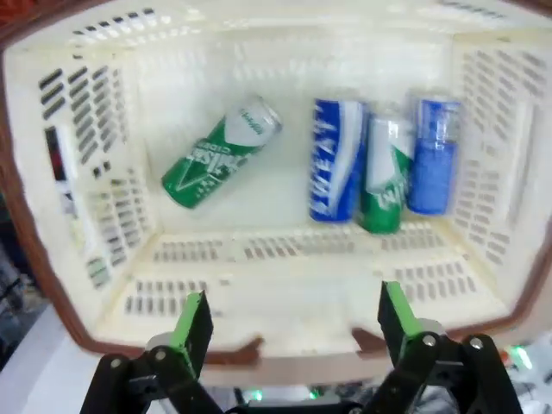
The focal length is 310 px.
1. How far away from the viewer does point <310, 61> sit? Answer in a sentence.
From the viewpoint of this photo, point <310, 61> is 29.8 centimeters away.
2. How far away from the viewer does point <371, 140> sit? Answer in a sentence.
From the viewpoint of this photo, point <371, 140> is 29.6 centimeters away.
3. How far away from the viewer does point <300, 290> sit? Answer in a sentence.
From the viewpoint of this photo, point <300, 290> is 27.6 centimeters away.
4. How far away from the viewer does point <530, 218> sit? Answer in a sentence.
From the viewpoint of this photo, point <530, 218> is 18.8 centimeters away.
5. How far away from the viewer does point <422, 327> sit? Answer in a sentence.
From the viewpoint of this photo, point <422, 327> is 10.1 centimeters away.
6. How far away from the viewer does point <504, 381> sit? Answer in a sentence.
From the viewpoint of this photo, point <504, 381> is 6.6 centimeters away.
